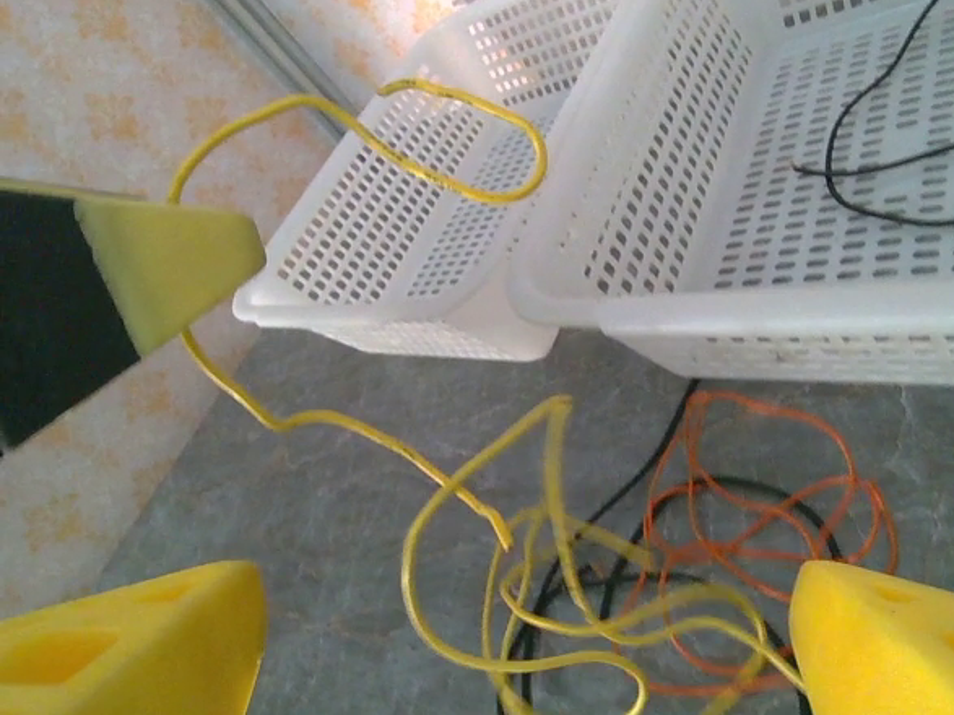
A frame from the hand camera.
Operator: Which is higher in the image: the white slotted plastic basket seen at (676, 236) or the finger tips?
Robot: the white slotted plastic basket seen at (676, 236)
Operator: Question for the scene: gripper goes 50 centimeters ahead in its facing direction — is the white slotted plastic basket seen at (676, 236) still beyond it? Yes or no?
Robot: no
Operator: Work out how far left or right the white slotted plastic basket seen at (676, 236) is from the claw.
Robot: 8.3 centimeters to the right
